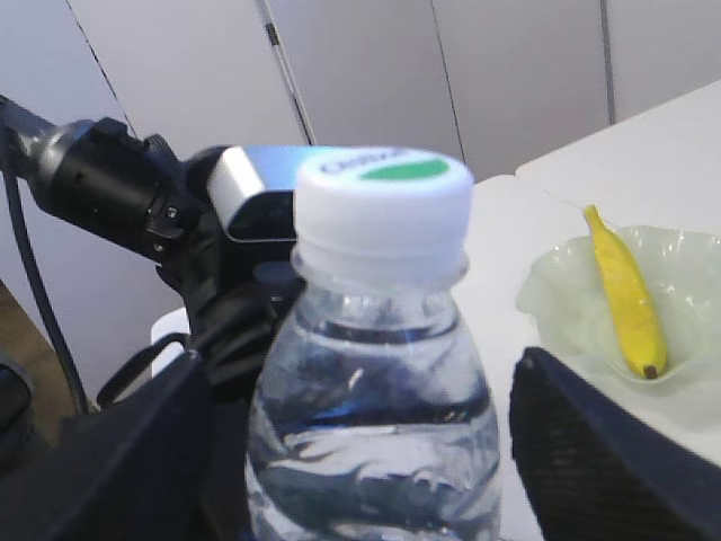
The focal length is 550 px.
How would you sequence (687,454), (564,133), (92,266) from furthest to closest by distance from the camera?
(564,133) → (92,266) → (687,454)

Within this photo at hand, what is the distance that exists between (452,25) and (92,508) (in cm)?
160.0

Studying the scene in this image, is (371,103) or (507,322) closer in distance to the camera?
(507,322)

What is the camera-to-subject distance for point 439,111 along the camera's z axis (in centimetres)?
161.0

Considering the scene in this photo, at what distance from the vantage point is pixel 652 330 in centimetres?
49.8

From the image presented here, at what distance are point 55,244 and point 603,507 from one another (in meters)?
1.568

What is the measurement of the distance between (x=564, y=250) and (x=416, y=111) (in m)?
1.038

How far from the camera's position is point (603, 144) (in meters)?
0.938

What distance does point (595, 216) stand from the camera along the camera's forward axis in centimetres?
59.6

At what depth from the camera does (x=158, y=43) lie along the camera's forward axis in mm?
1340

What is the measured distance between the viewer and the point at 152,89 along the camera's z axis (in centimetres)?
137.7

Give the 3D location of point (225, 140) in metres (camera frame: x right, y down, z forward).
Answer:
(-0.364, -0.289, 1.474)

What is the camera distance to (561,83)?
5.383 feet

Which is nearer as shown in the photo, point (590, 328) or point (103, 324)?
point (590, 328)

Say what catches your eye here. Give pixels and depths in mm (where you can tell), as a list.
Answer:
- pale green plate [552,306]: 586 mm
- white cap [383,186]
- banana [625,293]: 556 mm

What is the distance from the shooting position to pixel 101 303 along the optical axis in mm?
1511

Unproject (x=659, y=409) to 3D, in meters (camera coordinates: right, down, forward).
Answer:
(0.251, 0.136, 0.472)

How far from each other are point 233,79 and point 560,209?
947 millimetres
